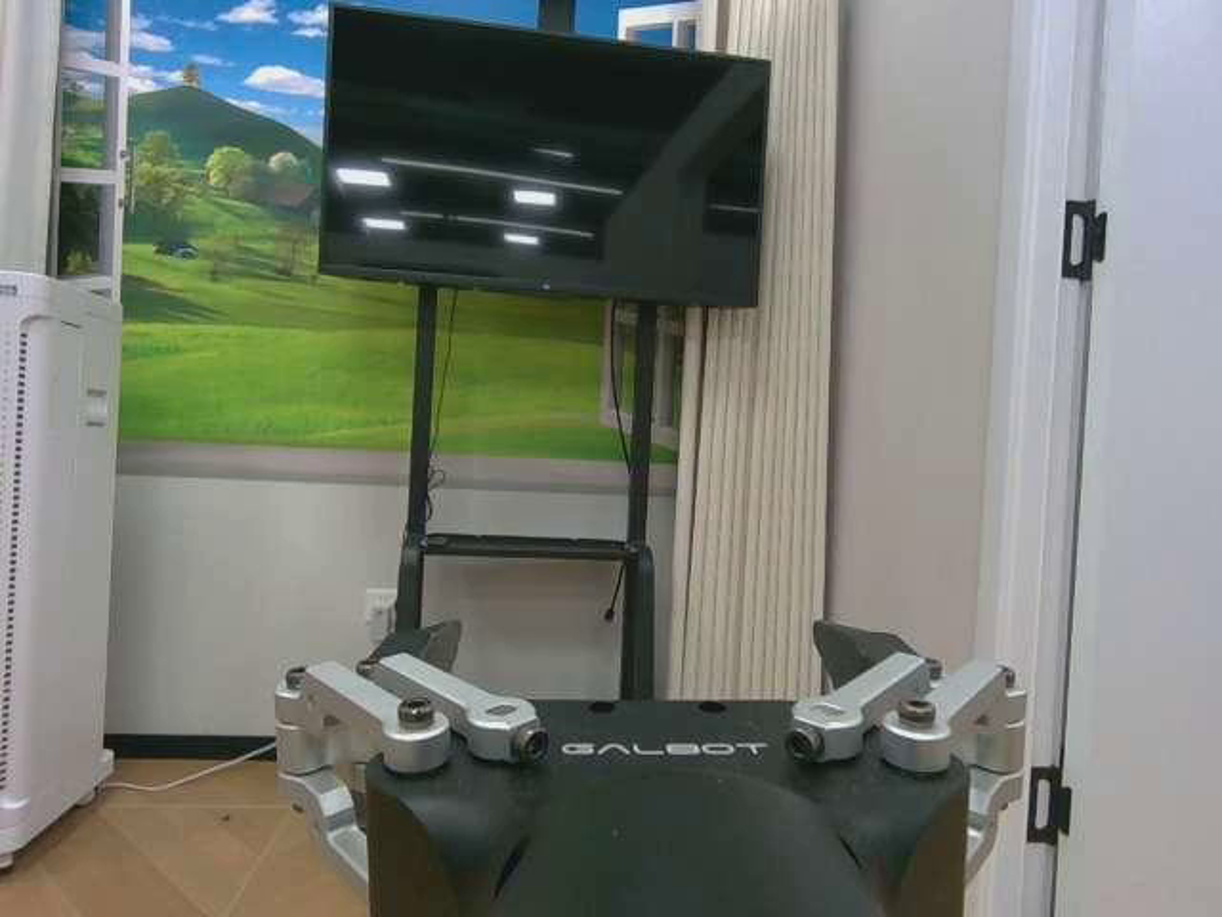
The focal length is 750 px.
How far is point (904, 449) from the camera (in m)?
1.538
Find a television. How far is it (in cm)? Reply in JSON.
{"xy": [545, 161], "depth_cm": 161.4}
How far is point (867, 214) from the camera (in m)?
1.725
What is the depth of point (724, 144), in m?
1.663
